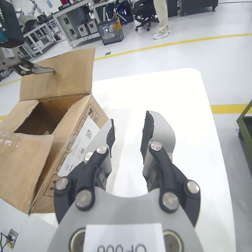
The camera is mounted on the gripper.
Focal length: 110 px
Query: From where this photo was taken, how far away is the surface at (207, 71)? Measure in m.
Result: It's about 1.21 m away.
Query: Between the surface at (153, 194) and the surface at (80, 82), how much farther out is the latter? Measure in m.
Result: Estimated 0.22 m.
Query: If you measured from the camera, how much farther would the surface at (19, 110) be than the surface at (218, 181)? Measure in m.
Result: Roughly 0.10 m farther from the camera.
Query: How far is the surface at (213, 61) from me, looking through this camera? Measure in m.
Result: 1.27 m, roughly.
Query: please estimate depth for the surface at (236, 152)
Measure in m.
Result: That's 0.73 m.
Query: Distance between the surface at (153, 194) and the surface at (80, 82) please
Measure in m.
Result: That's roughly 0.29 m.
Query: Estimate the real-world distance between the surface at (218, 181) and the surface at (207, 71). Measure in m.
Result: ~1.43 m
